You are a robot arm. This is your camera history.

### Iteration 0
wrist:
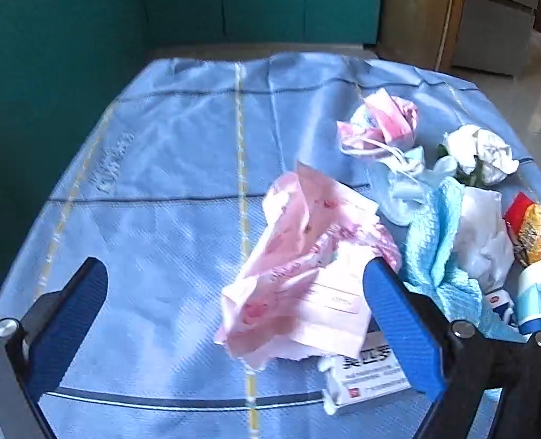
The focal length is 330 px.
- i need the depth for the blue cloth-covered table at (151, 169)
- 0.29 m
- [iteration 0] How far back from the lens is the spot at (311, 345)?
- 0.16 m
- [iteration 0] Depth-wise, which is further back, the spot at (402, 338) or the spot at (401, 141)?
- the spot at (401, 141)

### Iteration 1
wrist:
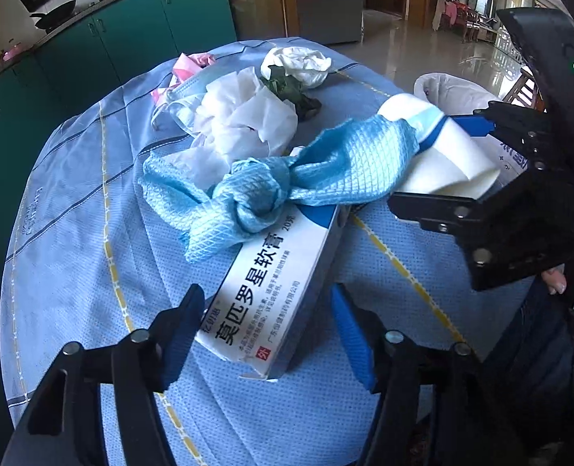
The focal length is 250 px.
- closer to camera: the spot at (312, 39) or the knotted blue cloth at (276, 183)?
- the knotted blue cloth at (276, 183)

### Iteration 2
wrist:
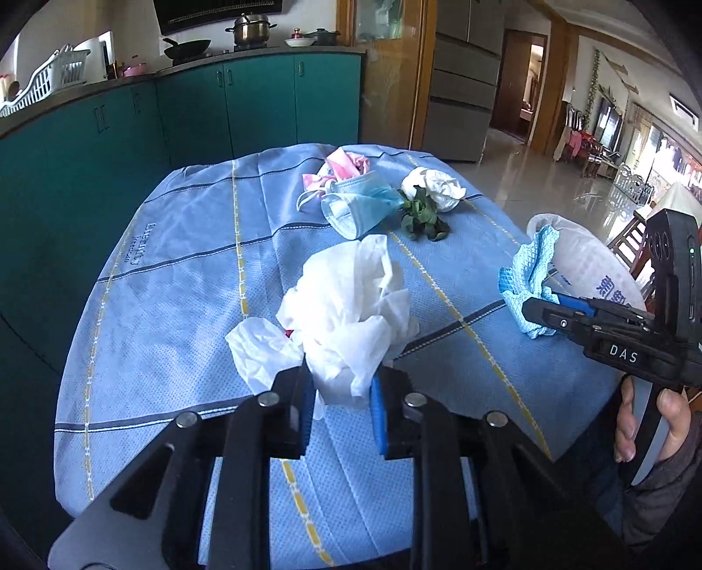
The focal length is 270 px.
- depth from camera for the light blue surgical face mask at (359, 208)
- 0.24 m
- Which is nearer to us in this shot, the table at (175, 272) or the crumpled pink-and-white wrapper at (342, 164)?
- the table
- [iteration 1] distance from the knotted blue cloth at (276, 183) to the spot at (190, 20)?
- 1.68 m
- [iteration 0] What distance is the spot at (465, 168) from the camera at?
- 0.25 m
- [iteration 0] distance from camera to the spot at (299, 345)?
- 0.17 m
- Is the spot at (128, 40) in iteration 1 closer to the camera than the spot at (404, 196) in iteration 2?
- no
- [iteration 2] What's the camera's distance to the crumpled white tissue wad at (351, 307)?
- 0.11 m
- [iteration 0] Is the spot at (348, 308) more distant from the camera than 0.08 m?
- yes
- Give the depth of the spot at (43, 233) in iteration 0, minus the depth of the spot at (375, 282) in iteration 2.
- 0.10 m
